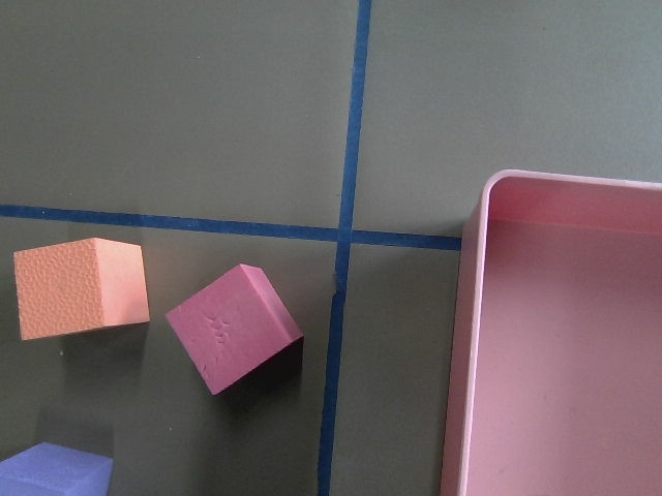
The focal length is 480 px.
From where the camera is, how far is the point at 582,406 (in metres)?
0.34

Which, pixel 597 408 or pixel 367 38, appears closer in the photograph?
pixel 597 408

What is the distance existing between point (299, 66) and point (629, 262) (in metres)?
0.29

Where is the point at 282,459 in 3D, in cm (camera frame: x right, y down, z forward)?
(-3.7, 15.8, 35.4)

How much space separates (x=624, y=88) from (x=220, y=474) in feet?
1.36

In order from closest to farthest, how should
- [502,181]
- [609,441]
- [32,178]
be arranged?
[502,181], [609,441], [32,178]

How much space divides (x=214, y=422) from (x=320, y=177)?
202 mm

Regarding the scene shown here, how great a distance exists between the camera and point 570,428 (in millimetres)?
335

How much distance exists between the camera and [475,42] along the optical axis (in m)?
0.37

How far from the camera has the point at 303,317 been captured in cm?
36.1

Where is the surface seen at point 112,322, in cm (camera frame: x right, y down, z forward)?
(-14.6, 5.1, 31.8)

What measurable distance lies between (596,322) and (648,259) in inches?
2.30

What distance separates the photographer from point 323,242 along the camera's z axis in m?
0.36

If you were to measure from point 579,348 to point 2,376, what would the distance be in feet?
1.44

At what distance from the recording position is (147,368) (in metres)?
0.37

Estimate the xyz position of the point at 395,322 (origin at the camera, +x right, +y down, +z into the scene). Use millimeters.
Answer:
(47, 57, 355)

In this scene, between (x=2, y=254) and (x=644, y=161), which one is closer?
(x=644, y=161)

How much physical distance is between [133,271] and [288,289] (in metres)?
0.12

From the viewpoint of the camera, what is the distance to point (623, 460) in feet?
1.08

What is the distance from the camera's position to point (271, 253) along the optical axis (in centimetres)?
36.7

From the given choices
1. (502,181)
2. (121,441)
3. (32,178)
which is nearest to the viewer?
(502,181)

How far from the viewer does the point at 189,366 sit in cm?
36.6

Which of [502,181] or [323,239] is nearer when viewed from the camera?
[502,181]
